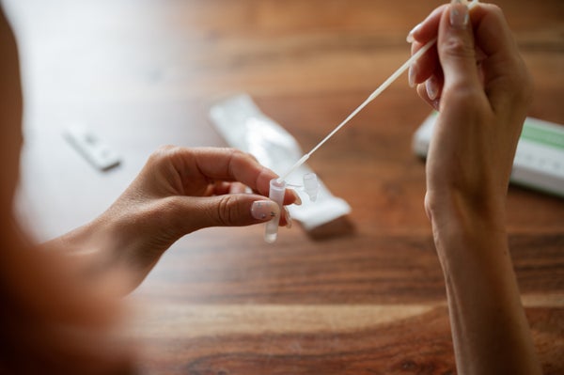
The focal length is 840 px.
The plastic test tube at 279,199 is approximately 1.4 centimeters in width.
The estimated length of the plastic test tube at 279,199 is 4.7 centimeters.
